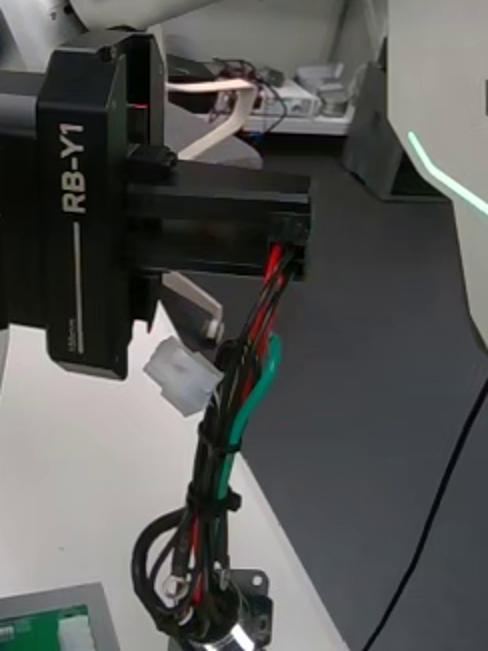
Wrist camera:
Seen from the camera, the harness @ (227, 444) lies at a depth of 23.8 centimetres.
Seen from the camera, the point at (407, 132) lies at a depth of 38.1 centimetres.
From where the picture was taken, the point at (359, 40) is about 358.4 centimetres away.
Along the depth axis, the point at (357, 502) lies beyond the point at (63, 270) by 165.8 centimetres.
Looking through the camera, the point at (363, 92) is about 341.3 centimetres away.
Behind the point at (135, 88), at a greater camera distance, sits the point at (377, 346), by 220.1 centimetres.
